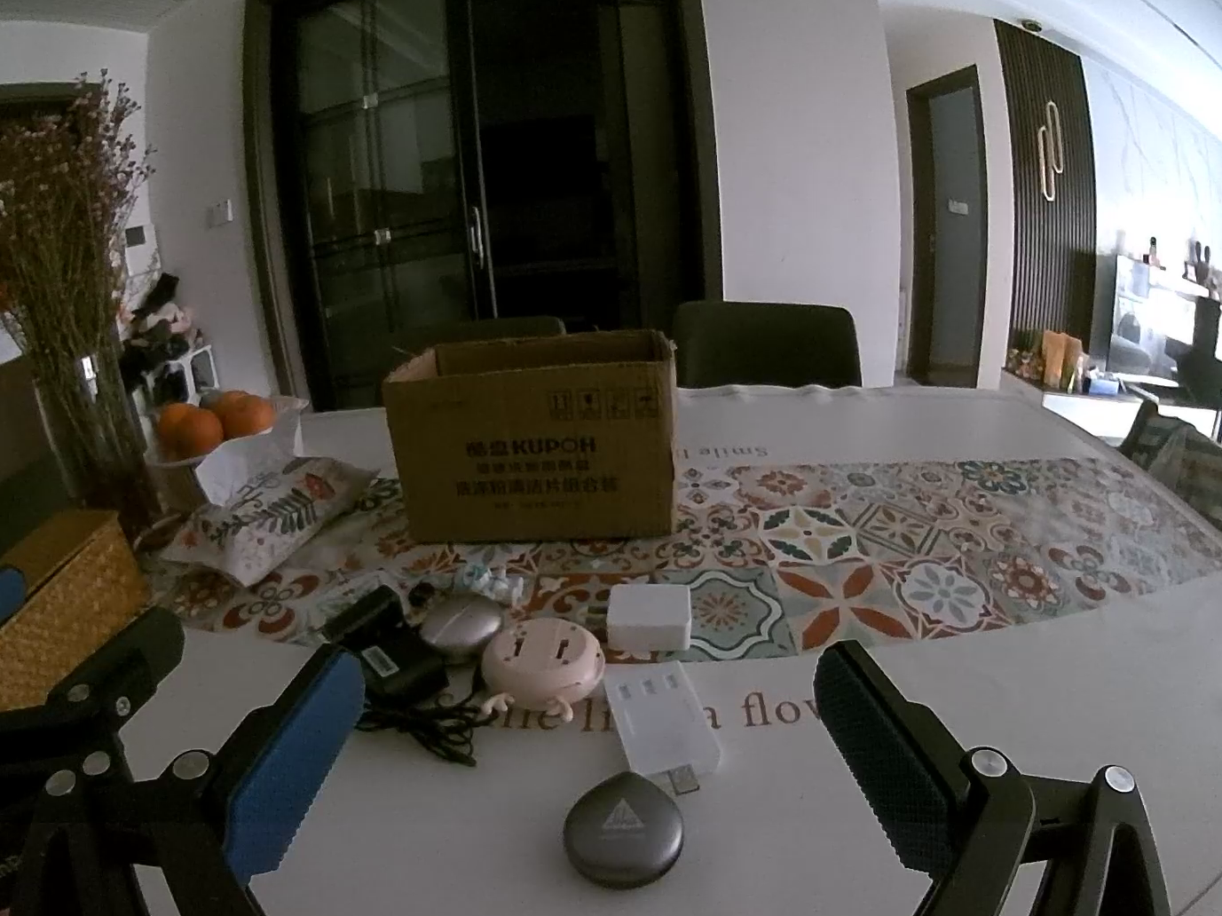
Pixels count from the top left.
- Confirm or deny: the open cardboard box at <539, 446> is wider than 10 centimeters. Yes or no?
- Yes.
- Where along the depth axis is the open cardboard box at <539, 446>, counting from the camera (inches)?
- ~16 inches.
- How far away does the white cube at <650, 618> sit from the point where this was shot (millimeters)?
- ~337 millimeters.
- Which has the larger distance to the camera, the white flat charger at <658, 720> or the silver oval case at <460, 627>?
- The silver oval case.
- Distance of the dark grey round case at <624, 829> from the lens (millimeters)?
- ~202 millimeters.
